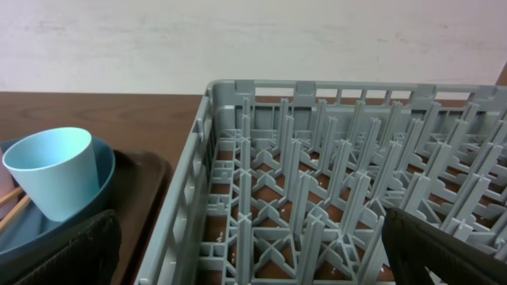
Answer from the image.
Input: For a person standing where the camera is and facing the same way, which hand, right or left, is nearer to the blue plate seen at column 32, row 229?
Output: Left
Input: Could a small leftward step, from the camera's view, help line the gripper up with the light blue cup?
Output: Yes
Input: Would the blue plate seen at column 32, row 229 mostly fit inside a crop of the image's left half?
Output: Yes
